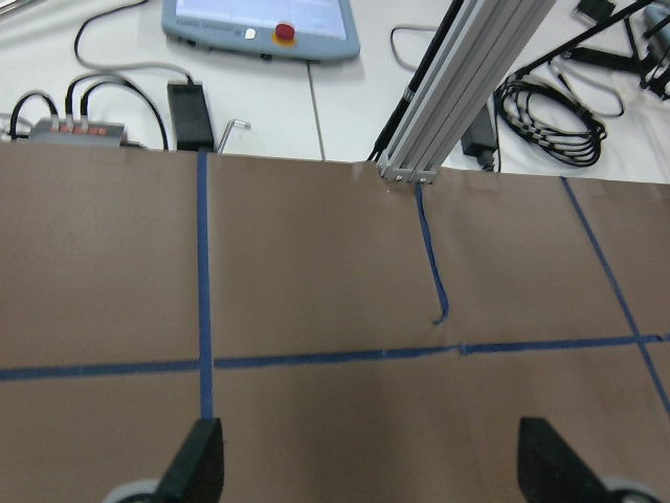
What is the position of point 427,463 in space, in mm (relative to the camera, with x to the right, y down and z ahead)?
(80, 186, 430)

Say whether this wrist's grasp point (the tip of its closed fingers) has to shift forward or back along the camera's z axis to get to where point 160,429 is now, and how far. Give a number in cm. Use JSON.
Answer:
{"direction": "forward", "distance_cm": 22.5}

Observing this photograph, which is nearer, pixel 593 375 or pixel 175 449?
pixel 175 449

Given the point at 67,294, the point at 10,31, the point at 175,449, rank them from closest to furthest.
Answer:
the point at 175,449, the point at 67,294, the point at 10,31

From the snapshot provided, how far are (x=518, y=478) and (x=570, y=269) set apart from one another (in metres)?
0.50

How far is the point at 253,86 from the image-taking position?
0.70 meters

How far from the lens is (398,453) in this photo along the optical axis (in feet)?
1.40

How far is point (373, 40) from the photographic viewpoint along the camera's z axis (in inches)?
33.17

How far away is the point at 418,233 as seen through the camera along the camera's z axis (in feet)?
1.81

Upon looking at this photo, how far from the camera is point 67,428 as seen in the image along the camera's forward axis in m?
0.37

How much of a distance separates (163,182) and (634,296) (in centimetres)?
56.9

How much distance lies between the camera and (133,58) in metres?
0.66

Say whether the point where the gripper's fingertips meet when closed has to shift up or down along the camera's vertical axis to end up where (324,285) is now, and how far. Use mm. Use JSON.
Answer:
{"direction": "up", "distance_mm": 25}

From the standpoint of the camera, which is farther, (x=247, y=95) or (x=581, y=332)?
(x=247, y=95)

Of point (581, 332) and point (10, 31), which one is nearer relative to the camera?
point (581, 332)

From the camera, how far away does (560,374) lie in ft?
1.69

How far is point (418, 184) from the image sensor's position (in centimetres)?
58.5

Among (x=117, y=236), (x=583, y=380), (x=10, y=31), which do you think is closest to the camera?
(x=117, y=236)

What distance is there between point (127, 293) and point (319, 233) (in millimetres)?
197

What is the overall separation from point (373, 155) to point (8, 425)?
0.45m

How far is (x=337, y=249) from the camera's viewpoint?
51.2 cm

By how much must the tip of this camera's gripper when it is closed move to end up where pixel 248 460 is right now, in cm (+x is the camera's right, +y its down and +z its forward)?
(-8.4, 11.0, 23.2)

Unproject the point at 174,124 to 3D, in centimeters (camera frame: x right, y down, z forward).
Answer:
(-19.9, -15.8, 59.3)

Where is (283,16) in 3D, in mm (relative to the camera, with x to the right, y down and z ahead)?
(-85, -370, 757)

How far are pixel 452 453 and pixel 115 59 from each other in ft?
2.09

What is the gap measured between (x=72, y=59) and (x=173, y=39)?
0.14m

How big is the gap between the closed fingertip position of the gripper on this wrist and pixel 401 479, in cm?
29.5
